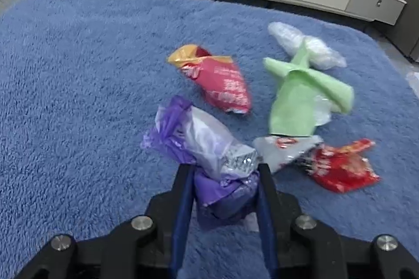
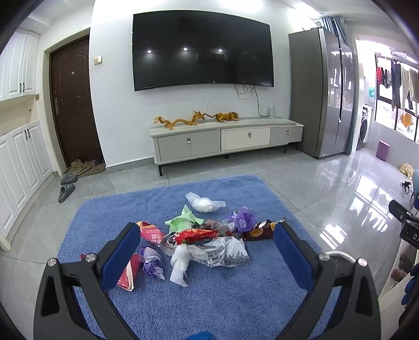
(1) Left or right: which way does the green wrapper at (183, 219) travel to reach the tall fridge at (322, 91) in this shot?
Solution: Right
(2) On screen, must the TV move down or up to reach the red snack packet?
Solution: Down
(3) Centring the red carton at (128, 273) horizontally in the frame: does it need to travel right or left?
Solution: Right
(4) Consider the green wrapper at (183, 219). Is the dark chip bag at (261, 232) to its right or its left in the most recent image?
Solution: Right
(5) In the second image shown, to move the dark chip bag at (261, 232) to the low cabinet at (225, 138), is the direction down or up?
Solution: Up
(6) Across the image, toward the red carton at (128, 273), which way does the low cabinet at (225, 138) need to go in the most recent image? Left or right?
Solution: Left
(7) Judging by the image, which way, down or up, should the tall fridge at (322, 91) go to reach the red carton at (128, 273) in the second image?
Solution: Down
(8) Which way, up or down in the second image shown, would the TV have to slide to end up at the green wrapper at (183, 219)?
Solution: Down
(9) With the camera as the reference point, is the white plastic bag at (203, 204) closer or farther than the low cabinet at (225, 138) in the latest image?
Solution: Closer
